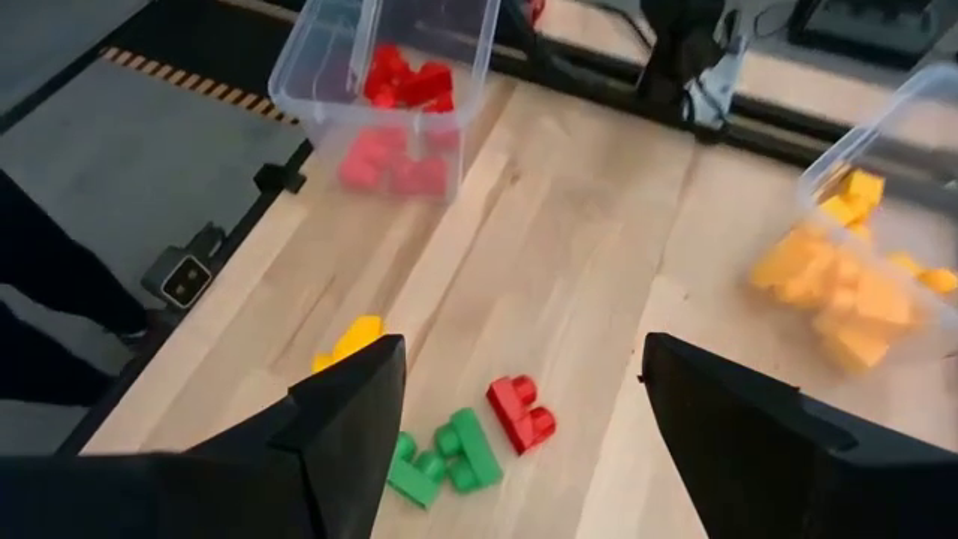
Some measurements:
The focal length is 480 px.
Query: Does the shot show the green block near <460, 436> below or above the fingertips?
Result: below
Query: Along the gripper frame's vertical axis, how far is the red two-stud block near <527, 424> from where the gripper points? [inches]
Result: down by 8.3in
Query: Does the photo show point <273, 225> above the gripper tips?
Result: yes
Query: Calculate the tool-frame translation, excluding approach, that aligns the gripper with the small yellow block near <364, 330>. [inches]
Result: left by 4.7in, then down by 5.9in
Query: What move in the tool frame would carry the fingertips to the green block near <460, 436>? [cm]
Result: left by 2.9cm, then down by 21.5cm, then forward by 23.4cm
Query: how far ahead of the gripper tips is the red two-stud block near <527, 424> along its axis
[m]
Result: approx. 0.245m
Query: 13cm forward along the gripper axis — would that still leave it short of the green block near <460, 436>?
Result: yes
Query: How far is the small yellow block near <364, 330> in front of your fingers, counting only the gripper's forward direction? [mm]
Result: approx. 300mm
